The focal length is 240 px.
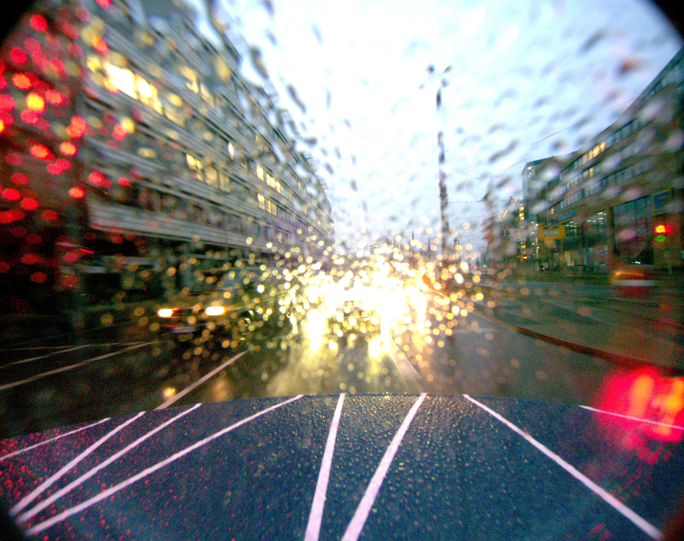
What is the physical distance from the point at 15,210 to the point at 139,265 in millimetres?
6161

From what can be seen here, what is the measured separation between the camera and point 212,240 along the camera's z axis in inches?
741

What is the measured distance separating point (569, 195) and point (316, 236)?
177ft

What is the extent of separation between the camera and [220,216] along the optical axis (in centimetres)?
2005

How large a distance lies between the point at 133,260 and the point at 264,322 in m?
14.3

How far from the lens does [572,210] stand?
1948 inches

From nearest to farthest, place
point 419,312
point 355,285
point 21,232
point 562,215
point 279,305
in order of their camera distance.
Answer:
point 355,285 < point 279,305 < point 419,312 < point 21,232 < point 562,215

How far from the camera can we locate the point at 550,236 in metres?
36.7

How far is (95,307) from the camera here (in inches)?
536

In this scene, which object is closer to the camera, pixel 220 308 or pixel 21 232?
pixel 220 308

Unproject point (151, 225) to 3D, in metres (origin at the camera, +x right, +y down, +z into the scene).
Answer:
(-11.56, -2.83, 14.45)

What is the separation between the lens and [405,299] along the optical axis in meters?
16.3

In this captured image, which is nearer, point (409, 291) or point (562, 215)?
point (409, 291)

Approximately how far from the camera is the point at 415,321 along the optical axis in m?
7.62

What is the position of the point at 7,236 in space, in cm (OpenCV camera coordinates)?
(-1800, -196, 1287)

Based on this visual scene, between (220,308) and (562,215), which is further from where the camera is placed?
(562,215)

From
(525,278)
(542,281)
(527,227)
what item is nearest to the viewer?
(542,281)

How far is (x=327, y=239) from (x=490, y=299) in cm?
5145

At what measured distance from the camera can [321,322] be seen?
8290 millimetres

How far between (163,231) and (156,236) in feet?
1.73

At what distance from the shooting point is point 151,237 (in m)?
14.5

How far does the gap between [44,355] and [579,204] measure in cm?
6975

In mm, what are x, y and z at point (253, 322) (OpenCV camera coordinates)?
(-2348, 1300, 6290)
